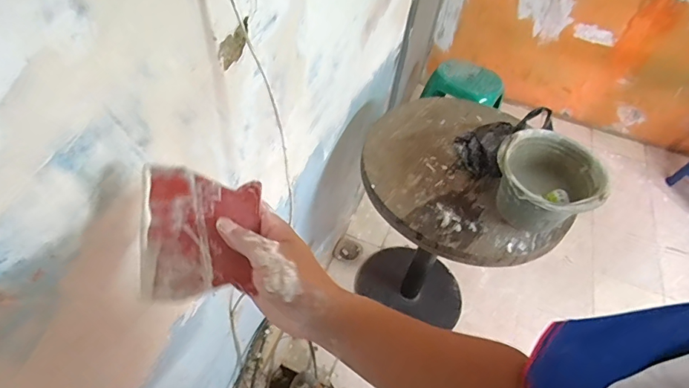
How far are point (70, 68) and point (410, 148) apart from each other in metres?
0.950

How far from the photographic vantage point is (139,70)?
410 mm

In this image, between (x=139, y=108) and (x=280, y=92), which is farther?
(x=280, y=92)

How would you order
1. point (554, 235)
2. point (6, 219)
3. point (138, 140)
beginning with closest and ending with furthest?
point (6, 219)
point (138, 140)
point (554, 235)

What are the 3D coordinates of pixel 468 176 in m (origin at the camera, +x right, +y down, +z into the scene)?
(0.334, -0.047, 1.169)

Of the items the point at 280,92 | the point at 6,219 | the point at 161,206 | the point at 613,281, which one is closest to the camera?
the point at 6,219

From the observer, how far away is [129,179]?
453 mm

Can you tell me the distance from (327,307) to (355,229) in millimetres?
1648

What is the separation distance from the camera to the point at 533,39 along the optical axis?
2.579 meters

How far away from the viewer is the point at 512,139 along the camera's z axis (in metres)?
1.055

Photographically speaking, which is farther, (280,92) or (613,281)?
(613,281)

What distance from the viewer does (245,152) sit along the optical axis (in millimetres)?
698

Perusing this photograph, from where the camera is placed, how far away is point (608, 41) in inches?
92.09

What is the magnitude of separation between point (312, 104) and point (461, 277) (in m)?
1.224

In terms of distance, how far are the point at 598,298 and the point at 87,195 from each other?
198.5cm

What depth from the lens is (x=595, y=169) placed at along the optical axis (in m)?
1.023

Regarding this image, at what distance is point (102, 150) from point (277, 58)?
339 mm

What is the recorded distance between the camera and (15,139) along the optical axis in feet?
1.044

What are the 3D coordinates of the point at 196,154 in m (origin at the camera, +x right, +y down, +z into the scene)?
(-0.190, -0.050, 0.554)

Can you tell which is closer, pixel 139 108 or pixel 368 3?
pixel 139 108

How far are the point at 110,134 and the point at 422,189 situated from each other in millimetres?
833

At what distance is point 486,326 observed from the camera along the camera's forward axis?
1758 mm

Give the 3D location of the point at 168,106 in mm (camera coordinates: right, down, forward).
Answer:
(-193, -95, 472)
